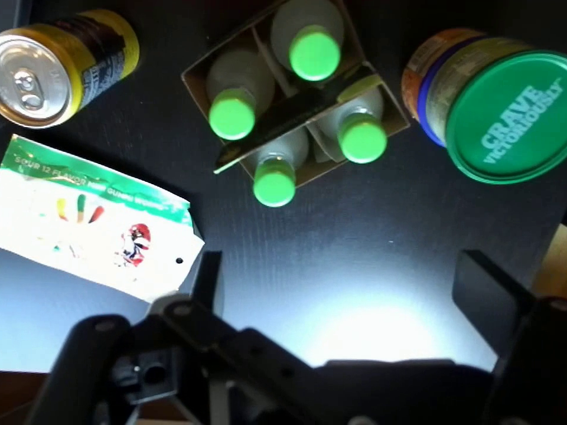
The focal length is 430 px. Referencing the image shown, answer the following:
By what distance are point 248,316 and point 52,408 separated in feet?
1.521

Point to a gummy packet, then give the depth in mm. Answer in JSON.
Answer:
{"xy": [86, 218], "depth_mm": 439}

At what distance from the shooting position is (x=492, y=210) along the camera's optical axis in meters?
0.464

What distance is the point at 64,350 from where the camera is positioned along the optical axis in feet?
0.312

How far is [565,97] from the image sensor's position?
278 mm

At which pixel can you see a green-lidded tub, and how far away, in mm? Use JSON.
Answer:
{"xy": [520, 117], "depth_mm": 286}

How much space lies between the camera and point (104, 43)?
301 mm

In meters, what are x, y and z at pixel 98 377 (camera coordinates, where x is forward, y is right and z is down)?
(0.087, -0.038, 0.034)

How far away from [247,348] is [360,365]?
0.025 metres

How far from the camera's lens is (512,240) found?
481mm

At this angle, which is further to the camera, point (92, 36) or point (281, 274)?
point (281, 274)

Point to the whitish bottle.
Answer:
[234,111]

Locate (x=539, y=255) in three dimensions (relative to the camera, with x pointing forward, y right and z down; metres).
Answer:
(0.491, 0.280, 0.047)

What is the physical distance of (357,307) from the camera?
52.8 cm

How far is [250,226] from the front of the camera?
0.472 meters

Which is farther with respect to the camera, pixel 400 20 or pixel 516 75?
pixel 400 20

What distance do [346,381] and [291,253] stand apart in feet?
1.323

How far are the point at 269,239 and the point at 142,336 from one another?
370 millimetres

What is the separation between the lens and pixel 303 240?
18.92 inches

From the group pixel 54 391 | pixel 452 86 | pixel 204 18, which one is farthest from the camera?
pixel 204 18

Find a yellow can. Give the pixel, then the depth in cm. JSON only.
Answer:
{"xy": [57, 68], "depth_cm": 24.9}
